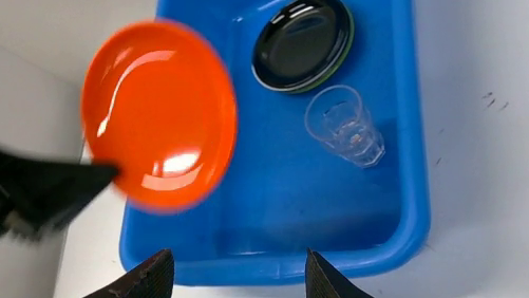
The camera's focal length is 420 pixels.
The arm's lateral step to align the jaws with the orange plate at [158, 97] is 7.6 cm left.
The orange plate at [158, 97] has a depth from the camera of 34.6 cm.
